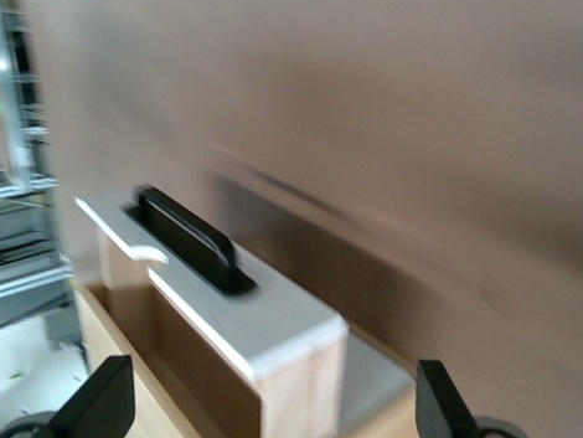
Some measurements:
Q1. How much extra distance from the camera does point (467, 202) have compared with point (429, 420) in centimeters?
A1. 23.0 centimeters

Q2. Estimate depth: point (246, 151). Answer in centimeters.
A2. 58.1 centimeters

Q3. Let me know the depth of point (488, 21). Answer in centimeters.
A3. 30.9 centimeters

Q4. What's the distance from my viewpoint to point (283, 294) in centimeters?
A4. 35.1 centimeters

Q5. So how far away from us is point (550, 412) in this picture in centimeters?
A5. 35.7 centimeters

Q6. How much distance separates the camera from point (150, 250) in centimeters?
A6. 41.1 centimeters

